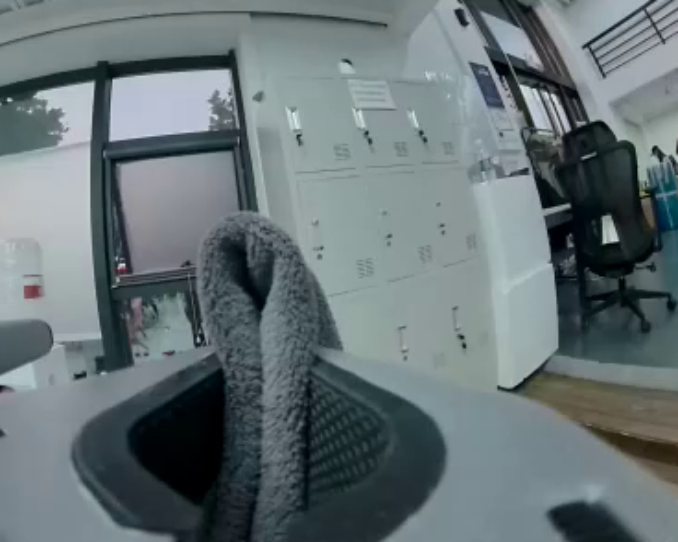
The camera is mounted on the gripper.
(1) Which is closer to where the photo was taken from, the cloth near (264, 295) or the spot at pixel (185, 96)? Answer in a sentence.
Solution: It looks like the cloth near (264, 295) is nearer.
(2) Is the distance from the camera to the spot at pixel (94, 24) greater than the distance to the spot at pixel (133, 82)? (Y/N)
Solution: N
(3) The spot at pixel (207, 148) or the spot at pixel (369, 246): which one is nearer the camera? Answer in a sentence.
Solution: The spot at pixel (369, 246) is nearer.
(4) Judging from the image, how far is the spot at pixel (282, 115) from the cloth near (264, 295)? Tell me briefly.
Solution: ~41.0 in
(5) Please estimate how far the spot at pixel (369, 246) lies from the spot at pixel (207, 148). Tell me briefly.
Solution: Straight line: 47.4 in.
